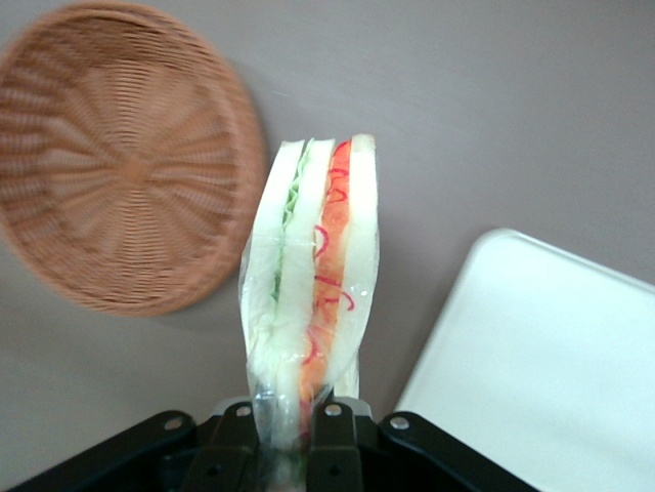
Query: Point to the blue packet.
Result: The camera can't see the blue packet from here.
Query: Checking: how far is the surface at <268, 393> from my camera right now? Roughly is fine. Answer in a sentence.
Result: From where the picture was taken, the surface at <268, 393> is about 13 centimetres away.
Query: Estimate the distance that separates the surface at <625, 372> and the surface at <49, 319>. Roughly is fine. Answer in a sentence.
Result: The real-world distance between the surface at <625, 372> and the surface at <49, 319> is approximately 66 centimetres.
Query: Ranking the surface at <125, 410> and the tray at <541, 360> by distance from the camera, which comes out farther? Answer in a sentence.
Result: Of the pair the surface at <125, 410> and the tray at <541, 360>, the one farther out is the surface at <125, 410>.
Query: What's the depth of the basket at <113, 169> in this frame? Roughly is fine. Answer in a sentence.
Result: The camera's distance to the basket at <113, 169> comes out to 42 centimetres.
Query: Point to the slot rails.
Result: I can't find the slot rails in this picture.
